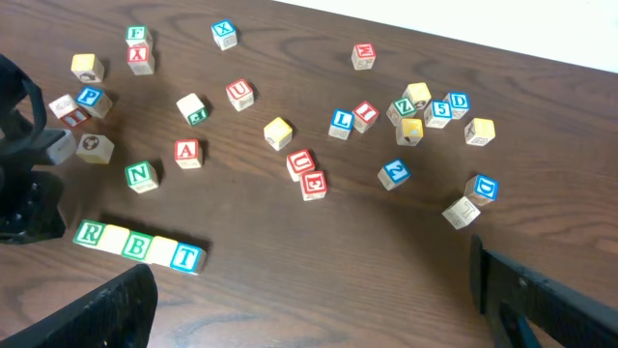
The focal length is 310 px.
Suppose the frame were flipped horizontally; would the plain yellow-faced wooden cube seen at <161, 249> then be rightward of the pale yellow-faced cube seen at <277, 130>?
yes
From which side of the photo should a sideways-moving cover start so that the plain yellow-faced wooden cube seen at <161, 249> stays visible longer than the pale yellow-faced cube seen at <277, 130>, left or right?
right
